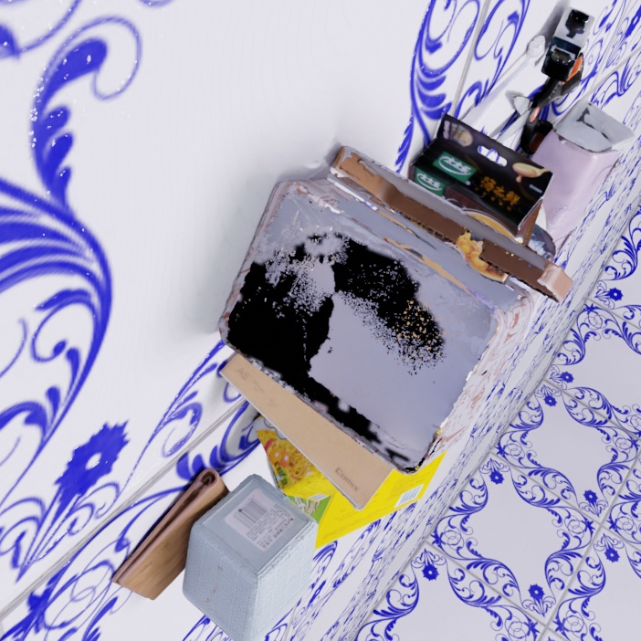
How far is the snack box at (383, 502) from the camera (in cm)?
99.1
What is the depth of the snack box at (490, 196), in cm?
74.8
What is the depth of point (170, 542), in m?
0.703
